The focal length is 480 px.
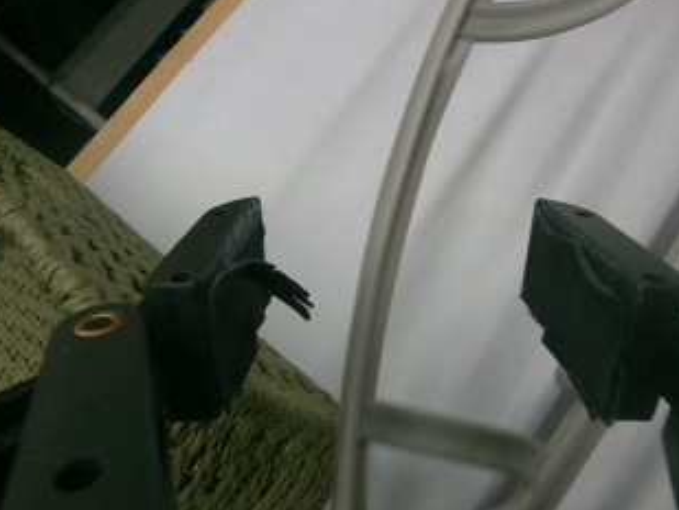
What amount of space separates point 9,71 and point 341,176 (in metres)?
1.429

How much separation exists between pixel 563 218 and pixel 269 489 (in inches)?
4.73

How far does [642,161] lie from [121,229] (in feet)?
0.842

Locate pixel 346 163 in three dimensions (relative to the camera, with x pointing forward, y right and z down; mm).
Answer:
(263, 4, -50)

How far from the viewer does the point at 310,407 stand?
0.156 meters

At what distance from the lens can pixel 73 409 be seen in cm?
6.0

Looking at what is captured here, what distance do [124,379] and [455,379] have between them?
0.448 ft

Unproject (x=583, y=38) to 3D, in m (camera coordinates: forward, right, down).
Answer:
(0.227, 0.120, -0.107)

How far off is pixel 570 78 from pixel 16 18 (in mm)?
1544

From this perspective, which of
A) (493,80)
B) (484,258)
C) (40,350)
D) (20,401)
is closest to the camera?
(20,401)

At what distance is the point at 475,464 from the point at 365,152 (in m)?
0.165

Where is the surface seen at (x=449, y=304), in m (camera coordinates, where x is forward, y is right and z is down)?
(0.193, 0.045, 0.020)

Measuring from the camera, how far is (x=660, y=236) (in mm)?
166

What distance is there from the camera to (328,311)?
22.0 cm

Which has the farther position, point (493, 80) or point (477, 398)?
point (493, 80)

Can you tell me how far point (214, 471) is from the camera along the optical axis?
0.436 feet

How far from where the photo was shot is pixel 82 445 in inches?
2.17

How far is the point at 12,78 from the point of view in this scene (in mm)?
1309

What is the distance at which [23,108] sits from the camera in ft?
4.440

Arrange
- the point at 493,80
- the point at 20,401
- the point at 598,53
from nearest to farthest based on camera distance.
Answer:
the point at 20,401
the point at 598,53
the point at 493,80

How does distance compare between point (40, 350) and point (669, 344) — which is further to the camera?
point (40, 350)

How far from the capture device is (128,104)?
1.567 ft

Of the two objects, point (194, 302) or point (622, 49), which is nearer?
point (194, 302)
